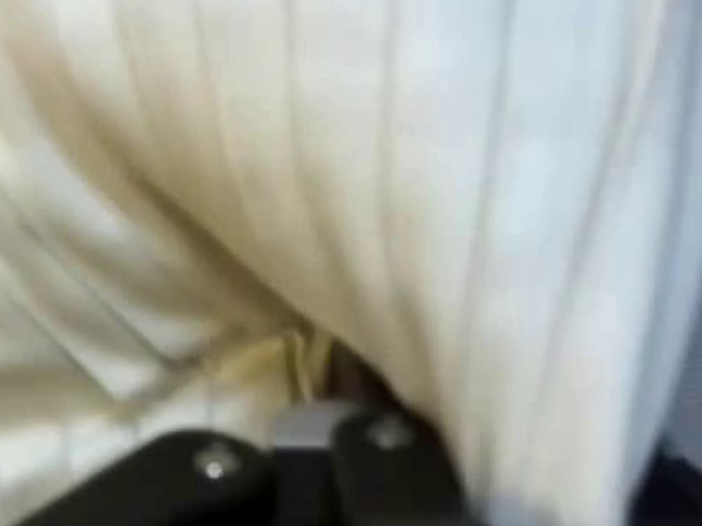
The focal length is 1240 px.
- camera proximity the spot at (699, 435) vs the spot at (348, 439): the spot at (348, 439)
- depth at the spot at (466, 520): 4 inches
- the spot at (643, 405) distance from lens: 5 inches
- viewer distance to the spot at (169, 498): 5 inches
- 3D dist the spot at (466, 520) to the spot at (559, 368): 1 inch
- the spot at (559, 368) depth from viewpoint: 5 inches
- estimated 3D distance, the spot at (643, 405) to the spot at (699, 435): 7 inches
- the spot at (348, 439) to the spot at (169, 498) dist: 1 inch
